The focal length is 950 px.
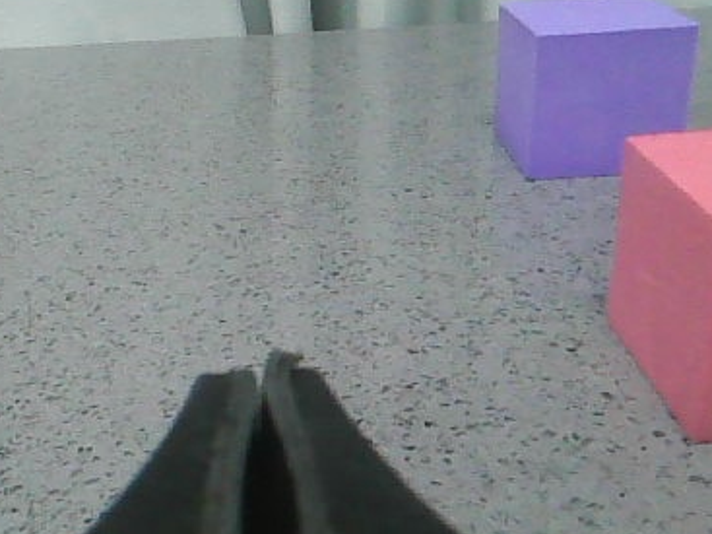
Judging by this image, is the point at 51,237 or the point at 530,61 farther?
the point at 530,61

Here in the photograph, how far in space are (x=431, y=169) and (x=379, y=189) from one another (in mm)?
30

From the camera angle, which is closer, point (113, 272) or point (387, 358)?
point (387, 358)

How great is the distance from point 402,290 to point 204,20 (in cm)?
36.6

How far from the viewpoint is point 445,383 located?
268mm

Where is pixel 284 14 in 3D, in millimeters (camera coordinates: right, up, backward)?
(-47, 168, -623)

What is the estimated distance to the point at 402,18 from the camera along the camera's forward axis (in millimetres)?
641

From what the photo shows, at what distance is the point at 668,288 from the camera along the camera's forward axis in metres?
0.252

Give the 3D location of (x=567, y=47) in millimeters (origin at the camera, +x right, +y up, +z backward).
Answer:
(79, 83, -367)

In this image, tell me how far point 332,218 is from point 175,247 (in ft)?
0.202

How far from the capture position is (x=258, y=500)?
0.354ft

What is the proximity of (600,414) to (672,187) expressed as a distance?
0.061 metres

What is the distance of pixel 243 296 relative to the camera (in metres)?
0.312

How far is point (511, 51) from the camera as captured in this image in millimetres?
407

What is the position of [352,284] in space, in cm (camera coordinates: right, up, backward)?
(-0.1, -0.6, -31.8)

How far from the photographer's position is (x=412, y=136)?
1.445 feet

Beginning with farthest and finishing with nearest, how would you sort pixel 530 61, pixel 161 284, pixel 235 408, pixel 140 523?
pixel 530 61
pixel 161 284
pixel 235 408
pixel 140 523

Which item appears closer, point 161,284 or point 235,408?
point 235,408

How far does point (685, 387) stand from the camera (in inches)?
9.75

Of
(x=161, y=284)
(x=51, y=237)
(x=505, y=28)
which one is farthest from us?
(x=505, y=28)

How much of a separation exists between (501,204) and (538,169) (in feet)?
0.098

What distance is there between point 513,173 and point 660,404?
0.518 feet

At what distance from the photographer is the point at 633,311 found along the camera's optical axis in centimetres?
27.7
